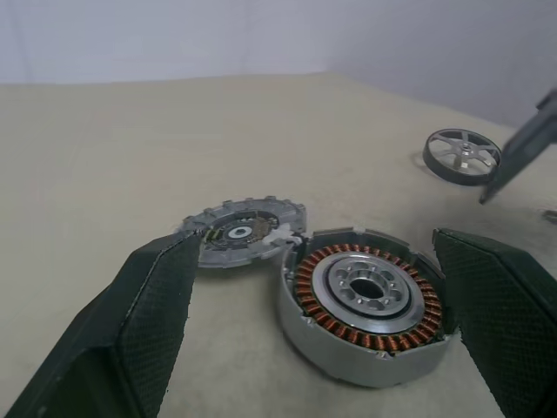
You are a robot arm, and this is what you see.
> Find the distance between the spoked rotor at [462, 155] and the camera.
Maybe 358 mm.
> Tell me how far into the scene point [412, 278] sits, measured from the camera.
It's roughly 185 mm from the lens.
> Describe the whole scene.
Several round mechanical parts lie on a pale beige table in front of a light wall. A grey housing with a ring of copper windings sits between two dark gripper fingers, with a flat notched grey disc behind it to the left. A spoked wheel lies farther back on the right, near a blurry dark object reaching in from the edge.
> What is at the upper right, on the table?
A spoked wheel with a dark rim
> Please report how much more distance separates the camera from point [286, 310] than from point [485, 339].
91 mm.
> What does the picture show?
Two dark gripper fingers frame a round motor part with copper windings on a pale table, with other round parts nearby.
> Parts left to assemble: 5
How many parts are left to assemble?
5 parts
